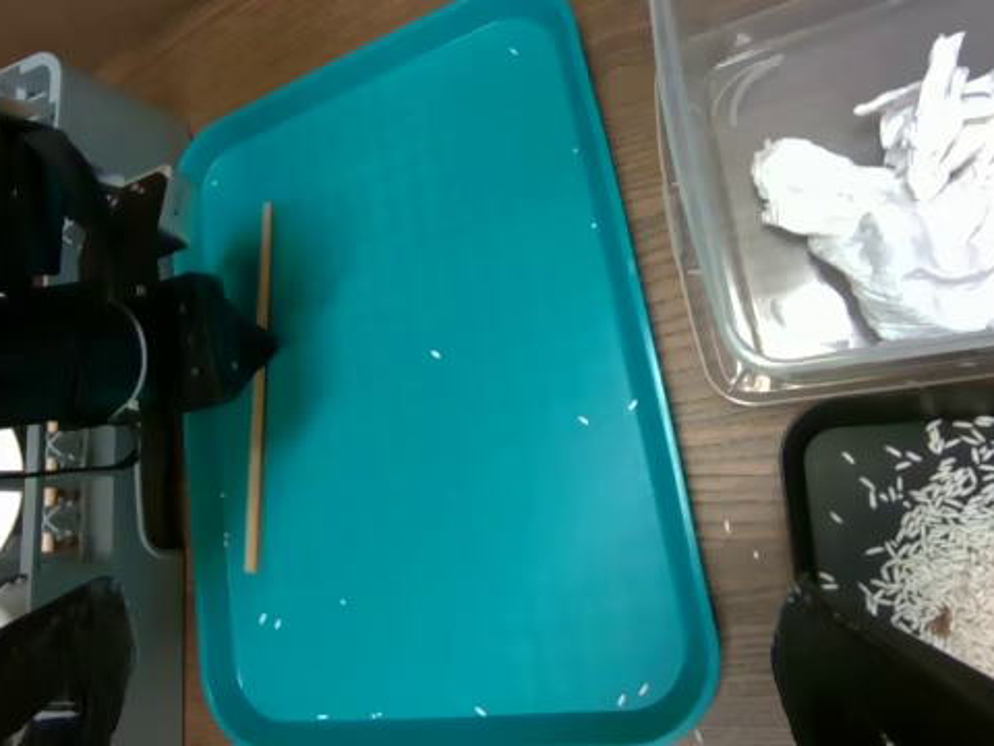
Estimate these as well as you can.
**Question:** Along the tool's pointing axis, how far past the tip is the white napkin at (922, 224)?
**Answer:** Roughly 189 mm ahead of the tips.

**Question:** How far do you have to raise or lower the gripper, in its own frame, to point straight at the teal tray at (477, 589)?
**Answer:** It's 183 mm down.

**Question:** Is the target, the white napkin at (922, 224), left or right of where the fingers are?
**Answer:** Right, that's it.

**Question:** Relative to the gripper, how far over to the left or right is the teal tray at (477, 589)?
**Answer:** 14 mm right, roughly.

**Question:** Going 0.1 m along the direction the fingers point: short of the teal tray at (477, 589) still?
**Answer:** yes

